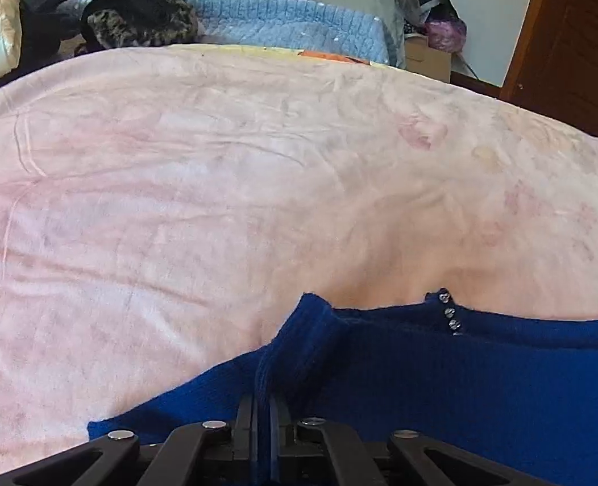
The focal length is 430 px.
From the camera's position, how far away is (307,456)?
0.296ft

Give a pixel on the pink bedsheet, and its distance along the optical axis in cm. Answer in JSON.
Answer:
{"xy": [153, 196], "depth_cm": 23.3}

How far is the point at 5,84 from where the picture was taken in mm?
339

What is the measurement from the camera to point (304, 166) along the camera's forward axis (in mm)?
272

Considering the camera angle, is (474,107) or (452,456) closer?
(452,456)

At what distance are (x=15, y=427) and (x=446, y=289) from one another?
0.216 meters

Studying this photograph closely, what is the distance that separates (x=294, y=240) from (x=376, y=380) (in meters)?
0.090

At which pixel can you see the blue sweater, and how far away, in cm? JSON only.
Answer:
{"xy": [523, 395], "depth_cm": 16.4}

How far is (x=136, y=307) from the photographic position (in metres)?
0.180

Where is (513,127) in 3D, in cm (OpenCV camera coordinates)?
(22.4, -12.6, 39.3)

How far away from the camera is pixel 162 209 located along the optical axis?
0.226 m

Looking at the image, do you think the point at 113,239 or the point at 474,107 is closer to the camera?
the point at 113,239

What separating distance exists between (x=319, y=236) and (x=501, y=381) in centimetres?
11.9

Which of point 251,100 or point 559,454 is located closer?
point 559,454

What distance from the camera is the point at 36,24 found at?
0.408 meters

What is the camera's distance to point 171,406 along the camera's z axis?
14.1 cm

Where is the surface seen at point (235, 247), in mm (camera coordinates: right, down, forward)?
(-32, 2, 214)

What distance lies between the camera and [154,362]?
0.163m
